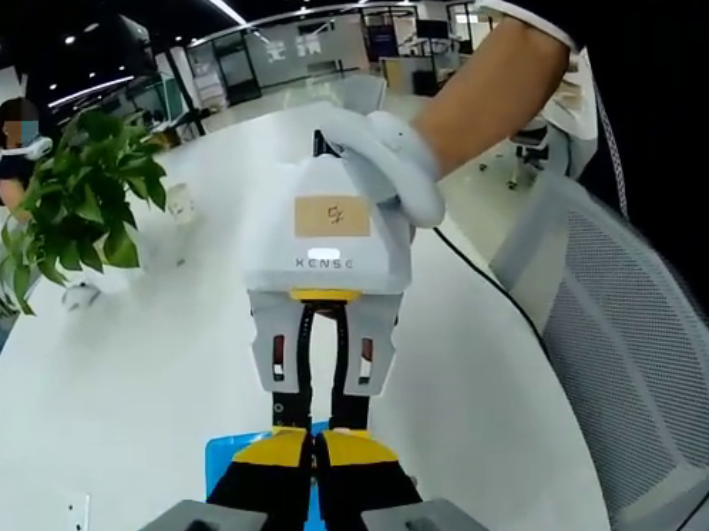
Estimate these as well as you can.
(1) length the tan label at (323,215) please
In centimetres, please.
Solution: 2.5 centimetres
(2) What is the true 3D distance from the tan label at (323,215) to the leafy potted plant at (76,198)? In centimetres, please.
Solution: 41.9 centimetres
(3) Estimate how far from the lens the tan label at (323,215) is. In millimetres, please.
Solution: 99 millimetres
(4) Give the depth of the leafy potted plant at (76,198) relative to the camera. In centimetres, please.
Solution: 31.4 centimetres
